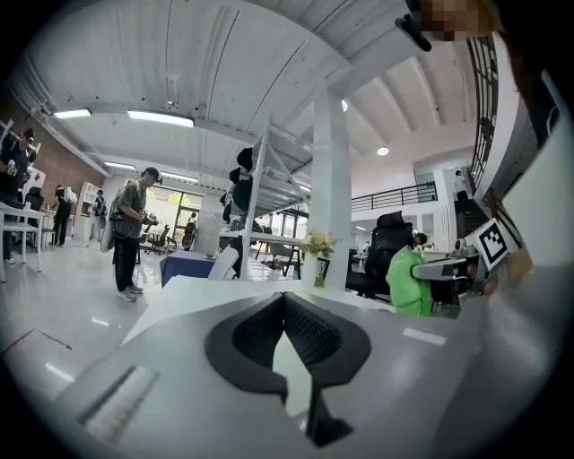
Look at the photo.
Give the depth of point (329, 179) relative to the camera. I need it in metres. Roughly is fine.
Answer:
0.89 metres
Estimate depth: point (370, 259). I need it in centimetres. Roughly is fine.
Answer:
132 centimetres
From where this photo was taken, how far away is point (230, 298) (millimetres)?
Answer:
429 millimetres
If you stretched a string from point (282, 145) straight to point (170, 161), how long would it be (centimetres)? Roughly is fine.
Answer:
379 centimetres
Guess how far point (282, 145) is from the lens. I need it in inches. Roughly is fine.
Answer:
46 inches
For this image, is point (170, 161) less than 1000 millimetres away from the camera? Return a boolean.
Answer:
false
